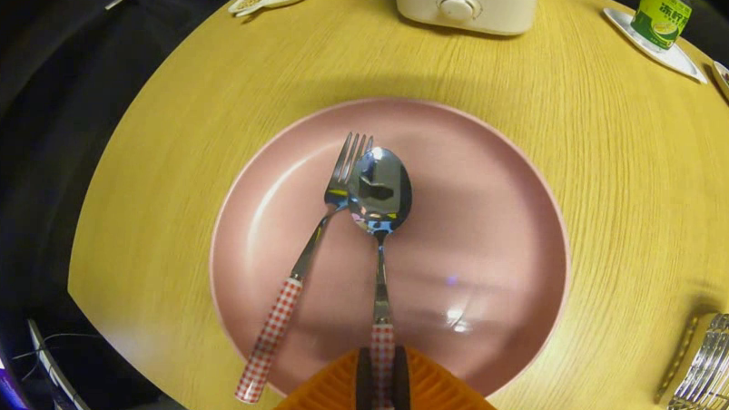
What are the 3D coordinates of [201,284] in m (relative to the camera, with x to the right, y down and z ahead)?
(-0.134, 0.070, 0.210)

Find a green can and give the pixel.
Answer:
[661,12]

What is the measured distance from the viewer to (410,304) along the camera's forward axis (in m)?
0.160

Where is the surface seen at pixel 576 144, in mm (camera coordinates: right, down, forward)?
(149, -55, 170)

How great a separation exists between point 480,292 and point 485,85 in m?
0.176

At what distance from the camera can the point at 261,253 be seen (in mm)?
189

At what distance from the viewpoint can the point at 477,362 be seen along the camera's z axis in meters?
0.135

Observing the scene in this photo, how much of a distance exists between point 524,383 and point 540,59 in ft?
0.961

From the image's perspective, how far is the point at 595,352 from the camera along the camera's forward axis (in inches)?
4.89

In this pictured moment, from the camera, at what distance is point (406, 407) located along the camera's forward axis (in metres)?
0.079

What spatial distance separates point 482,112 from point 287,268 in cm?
18.5

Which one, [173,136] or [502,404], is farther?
[173,136]

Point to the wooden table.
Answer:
(642, 199)

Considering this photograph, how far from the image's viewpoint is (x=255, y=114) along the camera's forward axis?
252 millimetres

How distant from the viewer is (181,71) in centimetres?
34.4

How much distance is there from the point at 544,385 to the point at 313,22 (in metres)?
0.456

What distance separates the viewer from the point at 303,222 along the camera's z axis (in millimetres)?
191

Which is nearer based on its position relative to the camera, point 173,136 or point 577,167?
point 577,167
